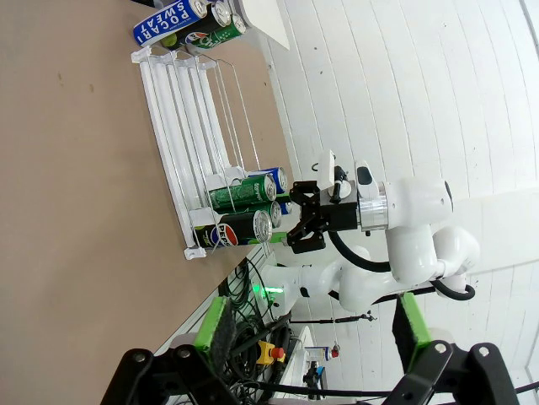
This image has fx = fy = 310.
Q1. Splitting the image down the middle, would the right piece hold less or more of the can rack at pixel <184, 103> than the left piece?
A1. less

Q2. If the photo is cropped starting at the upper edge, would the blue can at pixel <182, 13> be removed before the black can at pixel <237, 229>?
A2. yes

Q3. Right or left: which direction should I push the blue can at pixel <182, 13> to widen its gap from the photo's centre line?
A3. left

